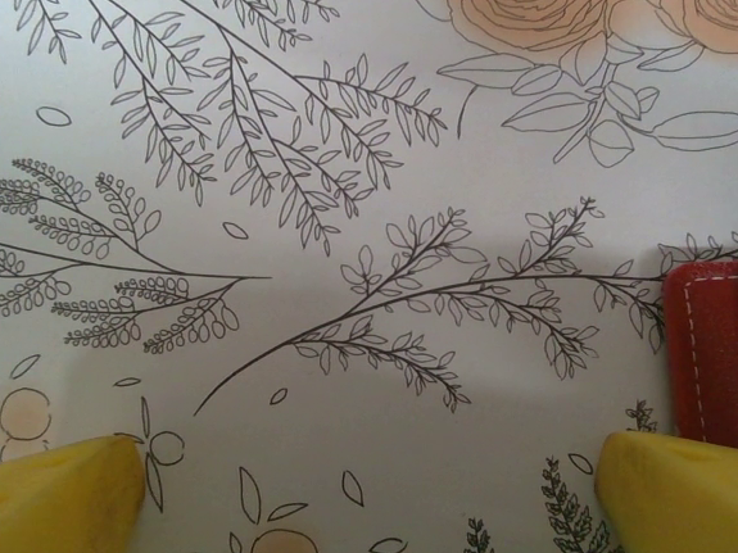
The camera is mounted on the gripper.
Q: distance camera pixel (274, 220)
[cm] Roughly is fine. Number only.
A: 10
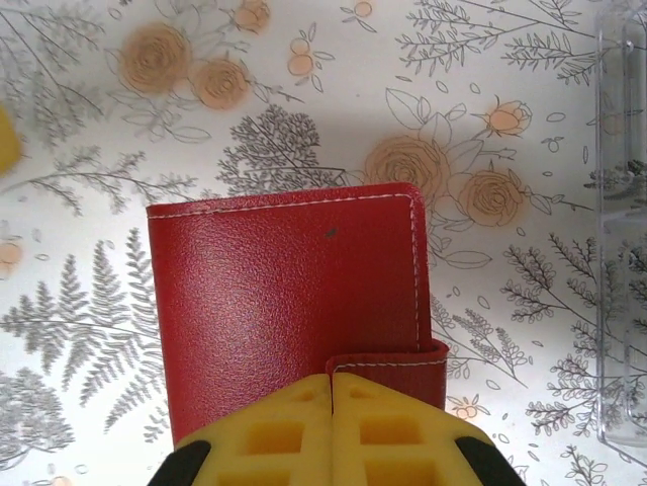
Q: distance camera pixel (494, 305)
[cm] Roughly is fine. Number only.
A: 18
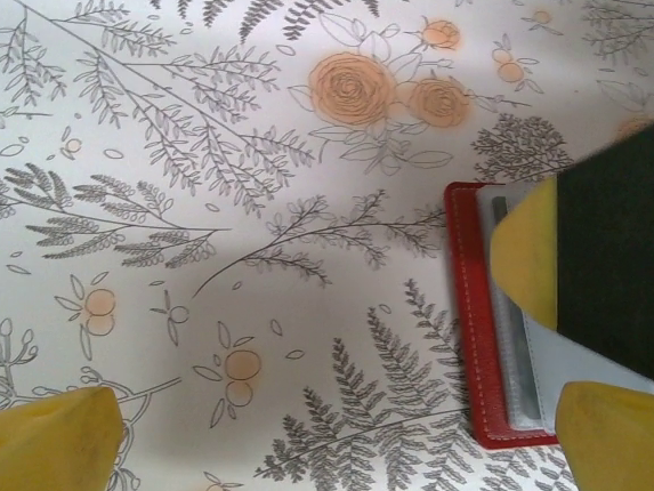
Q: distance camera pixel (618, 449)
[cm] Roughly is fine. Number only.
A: 8
